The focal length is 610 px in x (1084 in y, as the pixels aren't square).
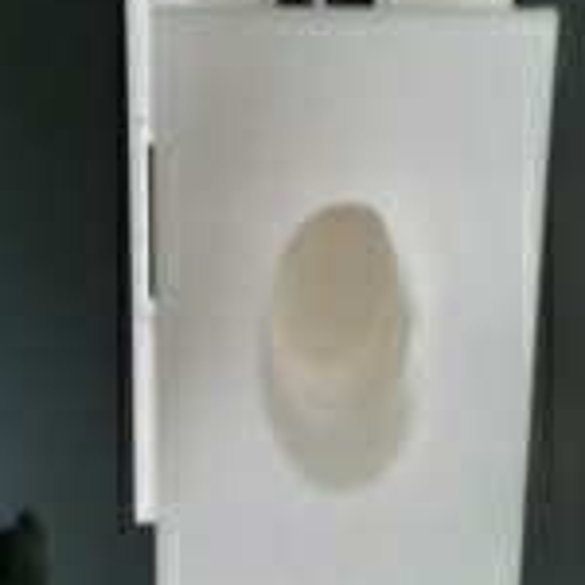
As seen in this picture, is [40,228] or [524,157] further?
[40,228]

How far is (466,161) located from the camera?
0.298 feet

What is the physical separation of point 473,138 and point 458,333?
0.017 metres

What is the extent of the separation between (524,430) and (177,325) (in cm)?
5.4

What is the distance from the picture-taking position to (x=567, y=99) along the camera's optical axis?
15.2 cm

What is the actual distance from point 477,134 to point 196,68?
0.135ft

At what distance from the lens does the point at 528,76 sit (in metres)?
0.089

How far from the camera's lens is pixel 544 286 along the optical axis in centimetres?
15.8

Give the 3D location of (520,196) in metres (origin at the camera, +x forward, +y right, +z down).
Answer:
(0.092, 0.034, -0.008)

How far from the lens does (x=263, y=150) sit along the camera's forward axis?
0.089 metres

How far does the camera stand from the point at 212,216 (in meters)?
0.090

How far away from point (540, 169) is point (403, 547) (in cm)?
3.8

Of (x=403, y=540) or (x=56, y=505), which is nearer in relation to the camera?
(x=403, y=540)

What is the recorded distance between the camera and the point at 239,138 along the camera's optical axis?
0.089 m

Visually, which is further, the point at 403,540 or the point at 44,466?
the point at 44,466

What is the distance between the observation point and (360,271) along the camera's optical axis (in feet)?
0.356

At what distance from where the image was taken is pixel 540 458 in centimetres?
16.5

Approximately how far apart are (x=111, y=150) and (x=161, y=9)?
0.069 metres

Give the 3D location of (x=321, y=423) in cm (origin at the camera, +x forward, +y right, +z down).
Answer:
(10.4, 0.5, 1.2)

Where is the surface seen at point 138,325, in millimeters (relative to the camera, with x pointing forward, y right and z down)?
(152, -38, 5)
